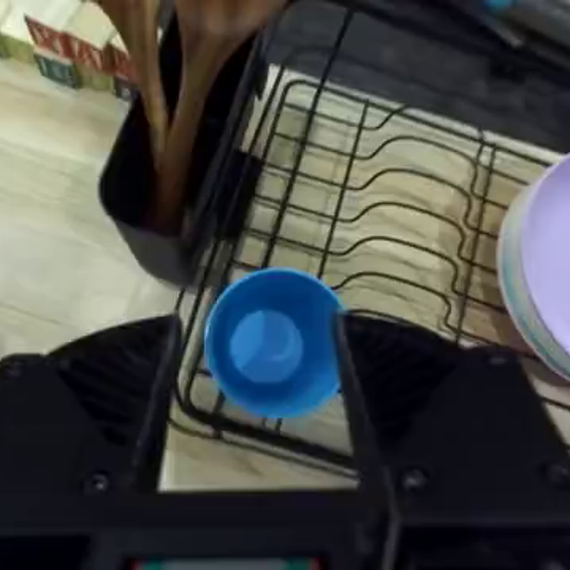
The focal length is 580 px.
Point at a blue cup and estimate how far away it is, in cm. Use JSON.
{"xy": [268, 338], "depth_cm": 40.1}
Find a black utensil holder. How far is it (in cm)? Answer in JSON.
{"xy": [167, 254], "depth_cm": 31.8}
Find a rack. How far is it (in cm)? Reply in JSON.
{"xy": [388, 184], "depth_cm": 46.1}
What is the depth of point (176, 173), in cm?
32.2
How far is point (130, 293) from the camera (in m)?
0.413
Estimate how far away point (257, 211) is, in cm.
44.1
